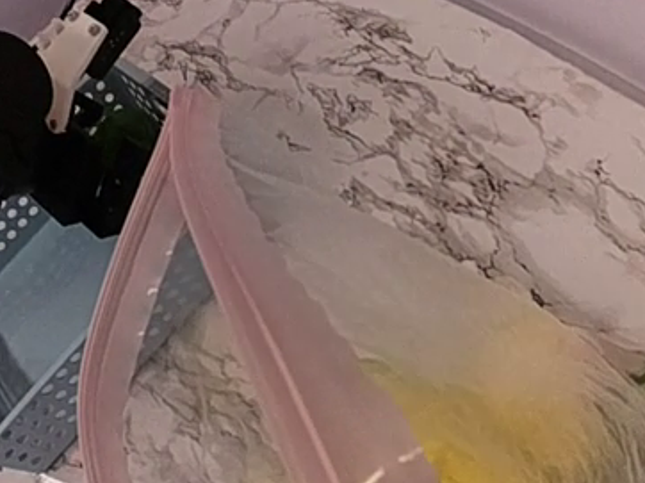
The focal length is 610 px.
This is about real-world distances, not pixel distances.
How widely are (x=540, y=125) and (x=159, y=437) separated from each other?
0.37 m

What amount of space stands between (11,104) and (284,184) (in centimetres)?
25.3

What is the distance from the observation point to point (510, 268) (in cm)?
40.7

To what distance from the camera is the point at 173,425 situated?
41.2 cm

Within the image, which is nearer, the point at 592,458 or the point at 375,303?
the point at 592,458

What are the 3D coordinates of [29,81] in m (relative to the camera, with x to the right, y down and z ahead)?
(-0.146, -0.080, 0.276)

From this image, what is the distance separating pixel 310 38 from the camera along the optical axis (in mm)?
569

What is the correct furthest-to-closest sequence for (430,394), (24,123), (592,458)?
(430,394) → (592,458) → (24,123)

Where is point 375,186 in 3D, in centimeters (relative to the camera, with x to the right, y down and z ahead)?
(4.0, -4.2, 46.7)

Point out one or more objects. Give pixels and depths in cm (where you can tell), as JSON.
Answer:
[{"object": "pinkish zipper", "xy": [252, 318]}, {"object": "zip-top bag", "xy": [517, 425], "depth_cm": 33.6}]

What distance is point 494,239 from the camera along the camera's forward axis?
0.42m

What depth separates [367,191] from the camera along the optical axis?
467mm

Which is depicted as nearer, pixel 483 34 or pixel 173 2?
pixel 483 34

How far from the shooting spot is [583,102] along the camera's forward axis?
45.9cm

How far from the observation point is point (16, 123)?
10.50 inches

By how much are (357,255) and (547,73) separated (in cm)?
22.8

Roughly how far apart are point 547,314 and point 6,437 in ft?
1.21

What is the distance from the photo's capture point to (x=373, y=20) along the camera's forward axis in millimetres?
560
